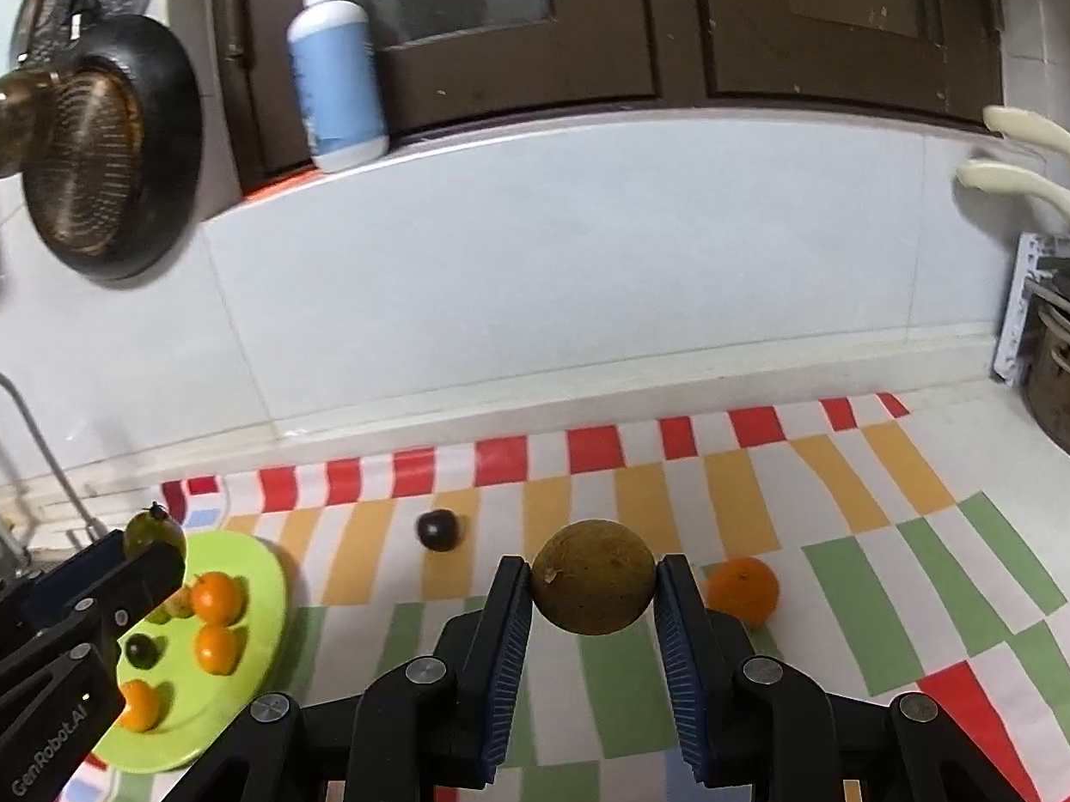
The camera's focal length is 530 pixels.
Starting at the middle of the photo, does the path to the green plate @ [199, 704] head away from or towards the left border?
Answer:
towards
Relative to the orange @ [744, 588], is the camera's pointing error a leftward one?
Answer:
yes
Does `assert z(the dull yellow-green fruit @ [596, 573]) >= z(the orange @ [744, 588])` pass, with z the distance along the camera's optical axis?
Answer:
no
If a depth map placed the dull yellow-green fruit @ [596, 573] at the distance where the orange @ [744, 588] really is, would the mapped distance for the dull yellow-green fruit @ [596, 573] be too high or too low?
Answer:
too high
